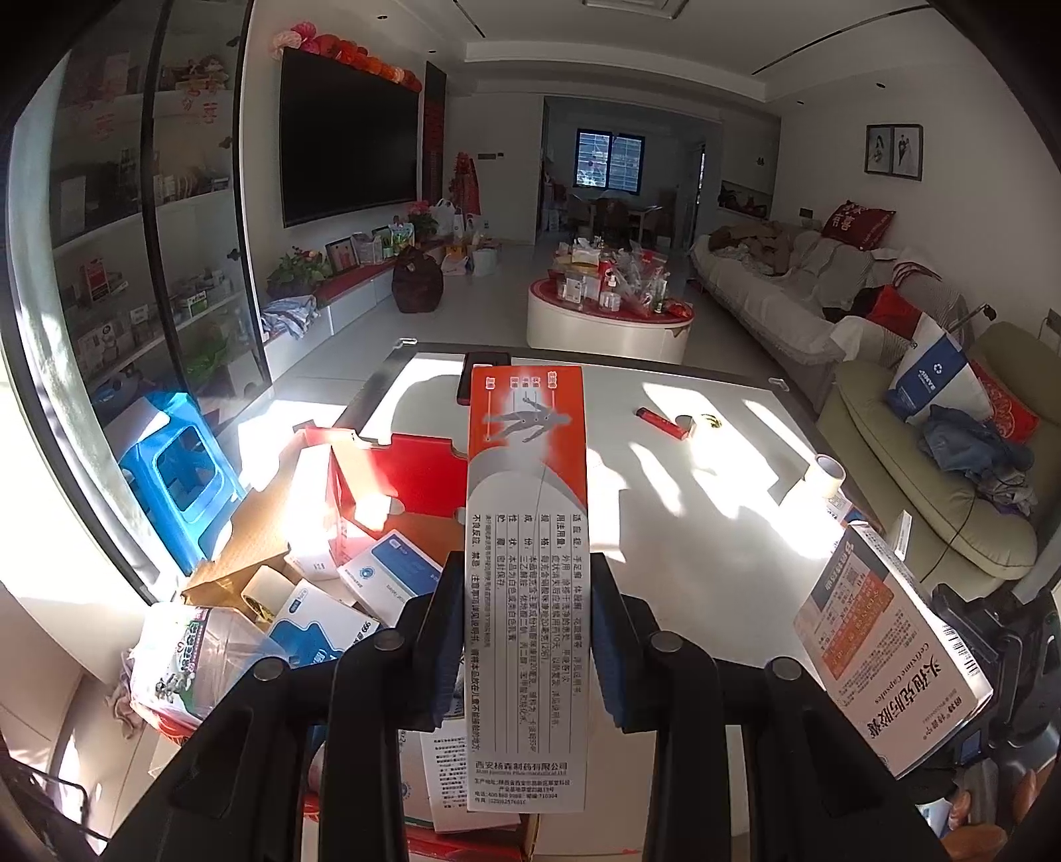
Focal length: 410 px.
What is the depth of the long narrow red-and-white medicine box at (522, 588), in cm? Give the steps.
Actual size ≈ 3.2 cm
Opposite edges: (465, 588), (590, 589)
Apparent size = √((590 − 465)² + (589 − 588)²) = 125 px
Distance = focal length × actual size ÷ apparent size = 410 × 3.2 ÷ 125 = 10.5 cm
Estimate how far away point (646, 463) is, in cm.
47.5
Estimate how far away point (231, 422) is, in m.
1.361
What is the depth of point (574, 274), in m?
1.494
